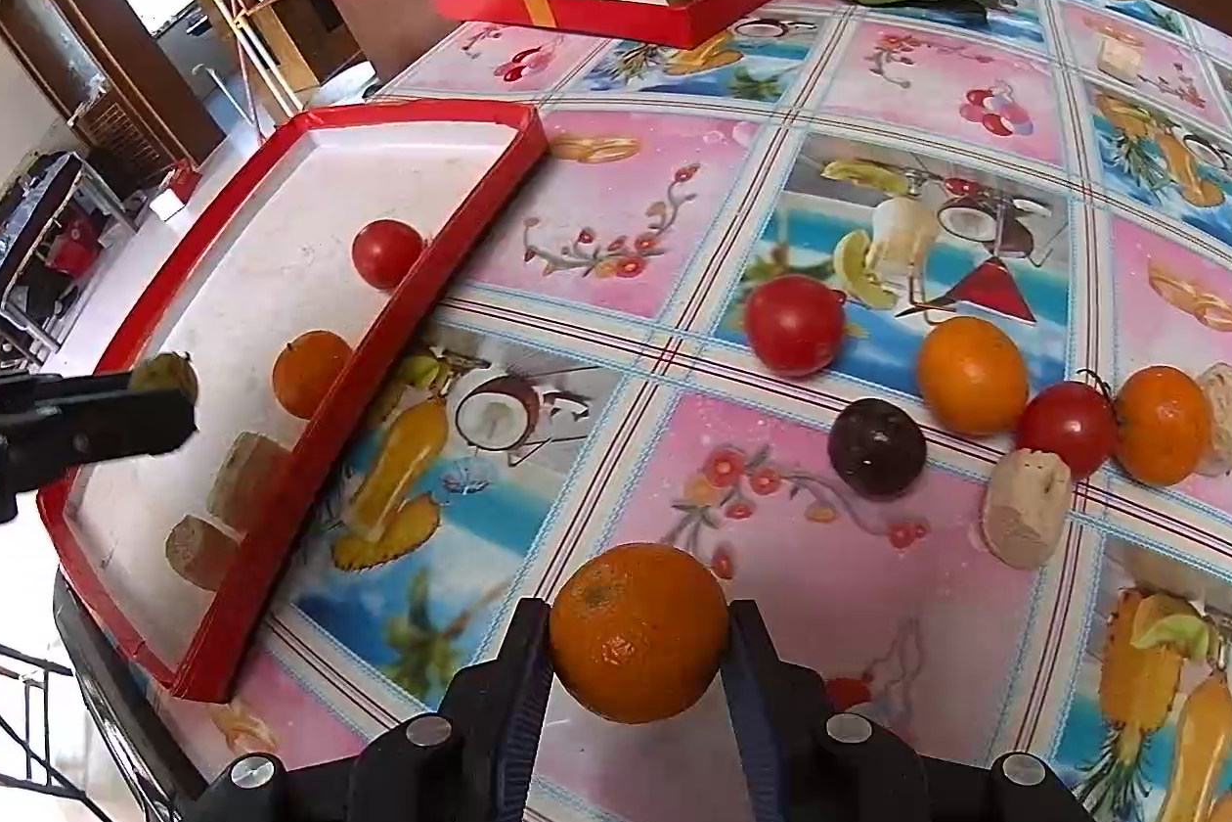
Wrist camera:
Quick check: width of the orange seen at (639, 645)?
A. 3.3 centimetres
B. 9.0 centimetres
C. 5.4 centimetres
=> A
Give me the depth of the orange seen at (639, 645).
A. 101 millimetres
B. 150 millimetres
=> A
